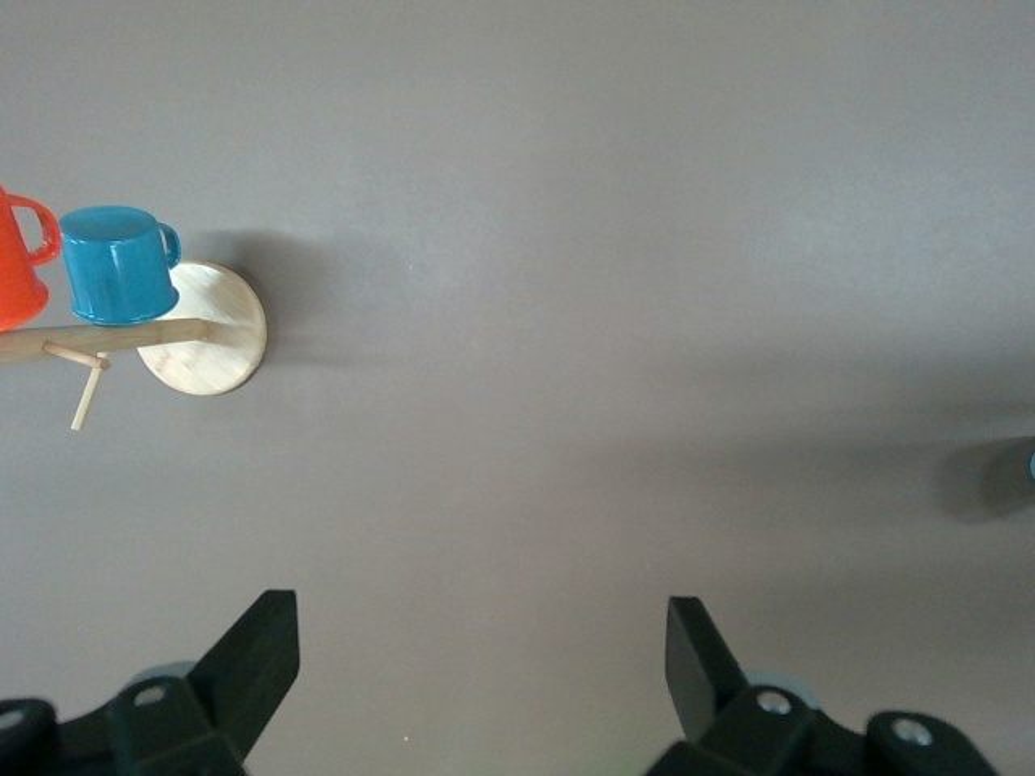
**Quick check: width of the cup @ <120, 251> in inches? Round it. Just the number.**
3

